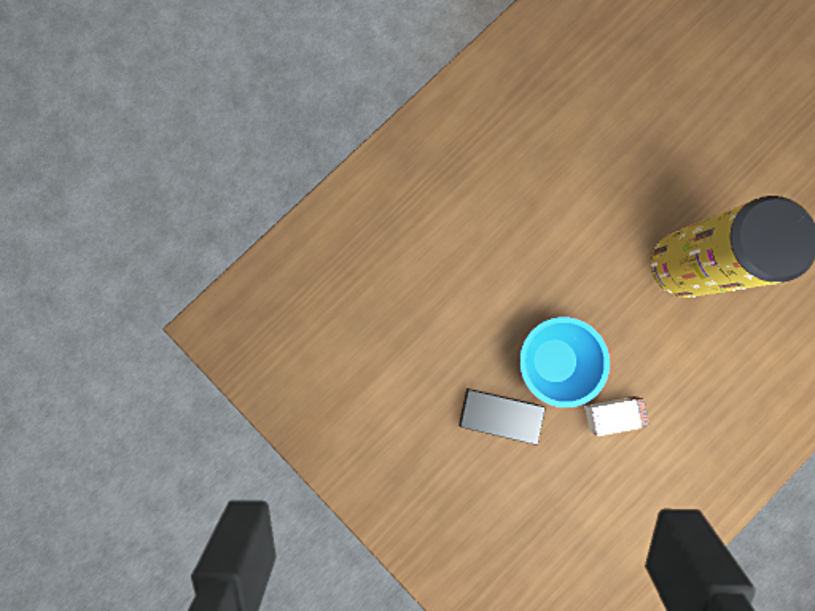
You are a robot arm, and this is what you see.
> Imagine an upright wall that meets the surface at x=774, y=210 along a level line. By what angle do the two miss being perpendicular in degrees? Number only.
0
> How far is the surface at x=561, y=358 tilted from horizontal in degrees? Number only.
0
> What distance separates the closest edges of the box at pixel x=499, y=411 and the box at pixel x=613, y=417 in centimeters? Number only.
4
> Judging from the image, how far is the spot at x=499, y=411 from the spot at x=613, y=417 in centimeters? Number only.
11
